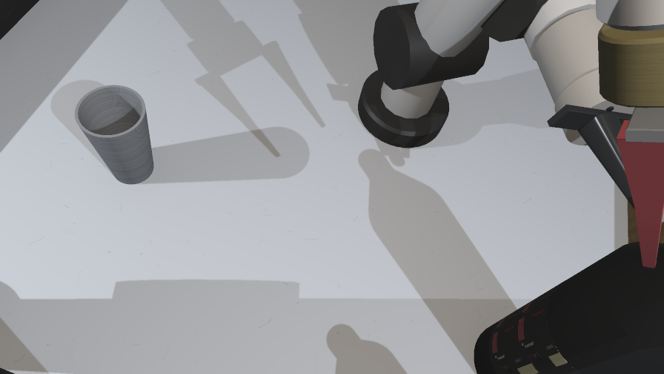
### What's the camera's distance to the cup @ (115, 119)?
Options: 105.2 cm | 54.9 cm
54.9 cm

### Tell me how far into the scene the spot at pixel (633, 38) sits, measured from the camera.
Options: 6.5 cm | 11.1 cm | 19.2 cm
19.2 cm

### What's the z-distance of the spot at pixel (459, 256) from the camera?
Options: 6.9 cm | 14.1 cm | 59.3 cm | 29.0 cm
59.3 cm

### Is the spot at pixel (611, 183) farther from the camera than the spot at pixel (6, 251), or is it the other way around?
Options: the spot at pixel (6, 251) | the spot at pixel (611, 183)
the spot at pixel (611, 183)

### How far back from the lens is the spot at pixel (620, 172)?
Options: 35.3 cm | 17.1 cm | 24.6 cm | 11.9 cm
35.3 cm

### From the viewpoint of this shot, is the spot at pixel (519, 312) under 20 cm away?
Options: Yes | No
No

